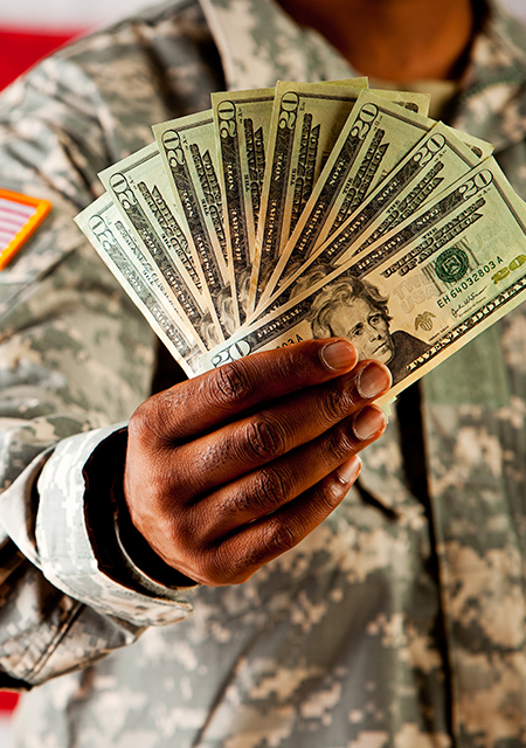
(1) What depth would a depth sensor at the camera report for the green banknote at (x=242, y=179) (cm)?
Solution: About 39.8 cm.
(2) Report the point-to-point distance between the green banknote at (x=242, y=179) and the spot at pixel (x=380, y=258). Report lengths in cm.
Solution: About 6.9 cm.
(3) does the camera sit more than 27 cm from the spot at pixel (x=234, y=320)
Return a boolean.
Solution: True
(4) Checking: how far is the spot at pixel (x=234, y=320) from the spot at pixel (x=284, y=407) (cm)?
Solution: About 5.8 cm.
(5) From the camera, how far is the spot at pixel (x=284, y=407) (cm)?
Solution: About 36.0 cm.
